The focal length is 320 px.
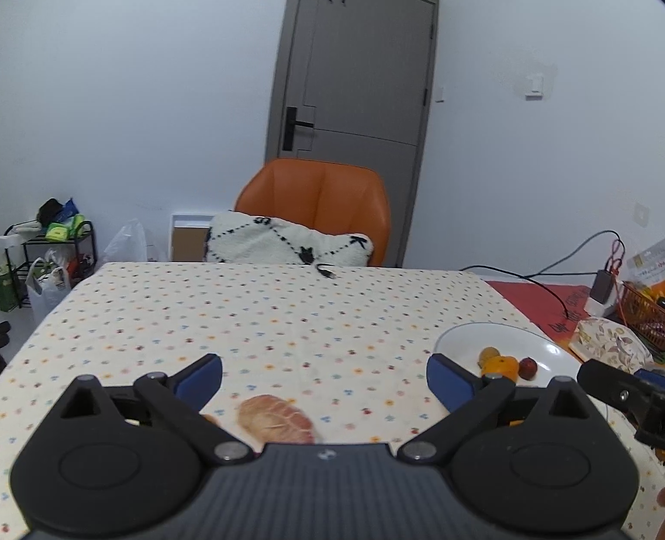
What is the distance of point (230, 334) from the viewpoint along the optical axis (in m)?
0.34

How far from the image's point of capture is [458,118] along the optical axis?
1.37 m

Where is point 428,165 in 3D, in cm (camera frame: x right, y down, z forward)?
(53.2, -57.9, 166.6)

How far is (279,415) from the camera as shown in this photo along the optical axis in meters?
0.22

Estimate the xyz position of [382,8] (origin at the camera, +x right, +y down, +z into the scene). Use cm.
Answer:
(28.6, -146.8, 134.0)

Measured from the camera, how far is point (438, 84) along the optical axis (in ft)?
4.97

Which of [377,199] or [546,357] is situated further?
[377,199]

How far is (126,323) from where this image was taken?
316 mm

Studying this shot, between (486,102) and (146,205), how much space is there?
174.7cm

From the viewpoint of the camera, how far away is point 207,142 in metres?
1.47

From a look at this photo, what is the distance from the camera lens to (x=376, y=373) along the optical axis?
307mm

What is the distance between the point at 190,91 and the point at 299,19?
67.9 centimetres

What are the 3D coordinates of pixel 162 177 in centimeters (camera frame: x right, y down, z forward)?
(-88.6, -49.4, 146.9)

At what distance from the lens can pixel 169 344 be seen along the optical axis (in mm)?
300

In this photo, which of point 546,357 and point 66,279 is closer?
point 546,357

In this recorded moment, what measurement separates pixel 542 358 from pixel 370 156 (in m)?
1.55

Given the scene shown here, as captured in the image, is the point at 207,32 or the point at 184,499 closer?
the point at 184,499

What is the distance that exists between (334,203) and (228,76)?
1.02m

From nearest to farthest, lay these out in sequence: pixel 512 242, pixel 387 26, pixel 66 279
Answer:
pixel 512 242 < pixel 66 279 < pixel 387 26

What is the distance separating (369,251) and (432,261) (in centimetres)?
88.0

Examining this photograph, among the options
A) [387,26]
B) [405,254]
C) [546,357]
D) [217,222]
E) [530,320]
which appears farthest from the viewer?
[405,254]

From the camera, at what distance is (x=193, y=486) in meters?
0.04

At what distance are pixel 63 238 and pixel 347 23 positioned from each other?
187.2cm
